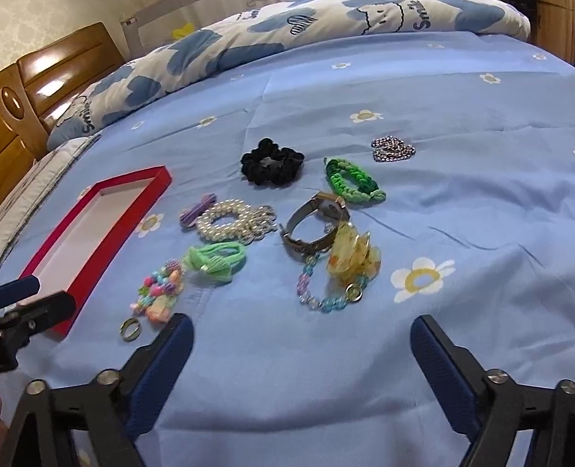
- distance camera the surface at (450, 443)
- 10.7 cm
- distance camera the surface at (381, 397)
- 13.7 cm
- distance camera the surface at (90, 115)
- 86.6 cm
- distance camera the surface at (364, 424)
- 13.2 cm
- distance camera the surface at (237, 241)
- 27.9 cm
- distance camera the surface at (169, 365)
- 8.6 cm
